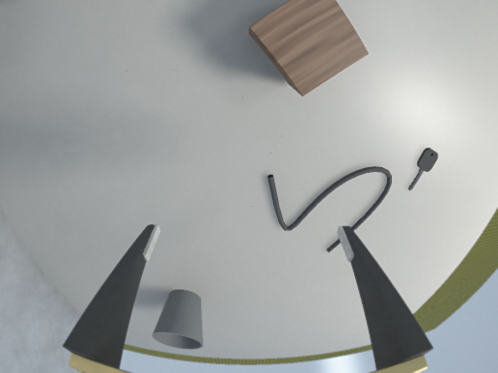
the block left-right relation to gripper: Right
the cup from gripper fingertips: 24.5 cm
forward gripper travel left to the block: 4.6 cm
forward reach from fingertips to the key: 9.7 cm
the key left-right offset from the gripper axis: 19.5 cm to the right
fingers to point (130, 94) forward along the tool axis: 9.6 cm
